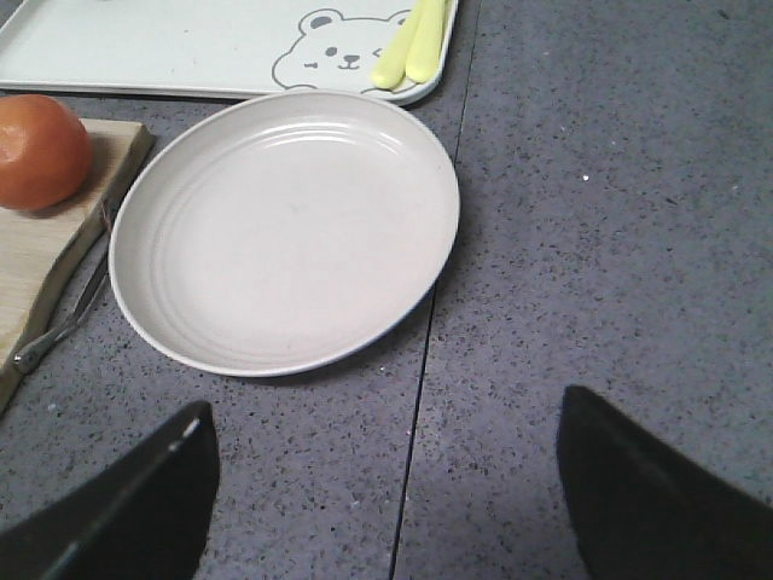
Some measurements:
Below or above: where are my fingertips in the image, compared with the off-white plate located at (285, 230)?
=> Below.
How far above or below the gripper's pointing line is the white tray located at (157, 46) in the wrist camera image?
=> 0.076m up.
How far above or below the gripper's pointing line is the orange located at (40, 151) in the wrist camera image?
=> 0.018m up.
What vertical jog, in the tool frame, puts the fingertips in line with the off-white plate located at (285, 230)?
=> 0.026m down.
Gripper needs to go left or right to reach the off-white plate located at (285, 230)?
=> Left.
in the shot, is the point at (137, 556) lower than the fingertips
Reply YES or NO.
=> YES.
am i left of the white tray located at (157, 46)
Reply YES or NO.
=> NO.
